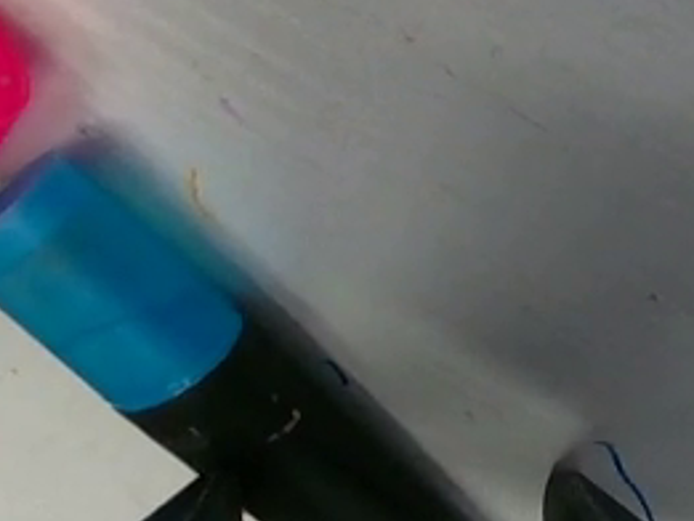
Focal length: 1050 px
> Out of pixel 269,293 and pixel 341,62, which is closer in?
pixel 341,62
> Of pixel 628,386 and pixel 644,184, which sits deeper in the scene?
pixel 628,386
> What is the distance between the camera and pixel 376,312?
about 5.4 in
